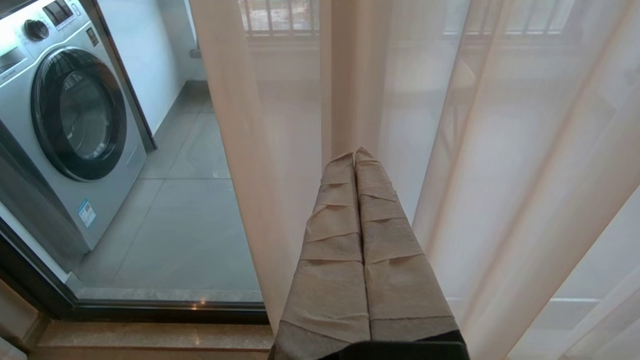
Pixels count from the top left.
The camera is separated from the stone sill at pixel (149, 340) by 107 centimetres.
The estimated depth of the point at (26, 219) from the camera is 101 centimetres.
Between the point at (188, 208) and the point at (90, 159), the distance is 37 centimetres.
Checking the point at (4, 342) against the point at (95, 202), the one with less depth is the point at (4, 342).
